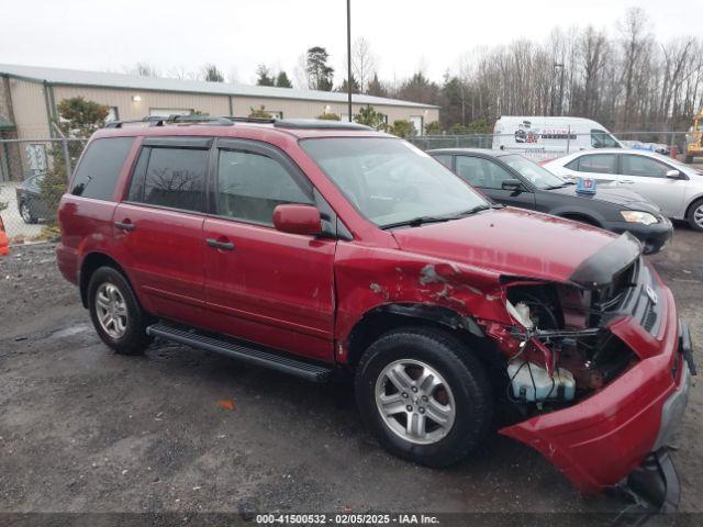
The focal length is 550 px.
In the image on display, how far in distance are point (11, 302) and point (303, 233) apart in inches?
206

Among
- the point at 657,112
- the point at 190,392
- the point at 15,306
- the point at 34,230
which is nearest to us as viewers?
the point at 190,392

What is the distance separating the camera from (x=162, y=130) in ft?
14.5

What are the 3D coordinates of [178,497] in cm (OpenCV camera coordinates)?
(-92, 125, 292)

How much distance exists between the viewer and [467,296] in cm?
280

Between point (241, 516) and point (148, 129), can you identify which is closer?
point (241, 516)

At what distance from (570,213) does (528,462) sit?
186 inches

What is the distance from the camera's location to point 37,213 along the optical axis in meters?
12.2

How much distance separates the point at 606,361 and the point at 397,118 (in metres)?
43.6

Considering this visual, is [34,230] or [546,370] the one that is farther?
[34,230]

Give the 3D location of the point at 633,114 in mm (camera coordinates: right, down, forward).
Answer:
(27127, -14330, 52750)

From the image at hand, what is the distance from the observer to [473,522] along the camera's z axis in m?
2.67

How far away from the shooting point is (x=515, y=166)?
303 inches

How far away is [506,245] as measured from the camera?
2955mm

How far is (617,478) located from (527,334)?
0.74 m

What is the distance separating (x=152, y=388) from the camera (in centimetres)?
425

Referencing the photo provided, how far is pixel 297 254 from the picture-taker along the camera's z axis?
132 inches

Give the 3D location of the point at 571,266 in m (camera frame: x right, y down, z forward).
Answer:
(1.10, 0.01, 2.74)

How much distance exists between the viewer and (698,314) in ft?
18.2

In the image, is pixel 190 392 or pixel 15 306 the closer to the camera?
pixel 190 392

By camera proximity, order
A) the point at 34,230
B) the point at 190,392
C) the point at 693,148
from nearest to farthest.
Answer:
1. the point at 190,392
2. the point at 34,230
3. the point at 693,148

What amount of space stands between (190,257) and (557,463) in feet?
8.97

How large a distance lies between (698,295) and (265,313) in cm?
523
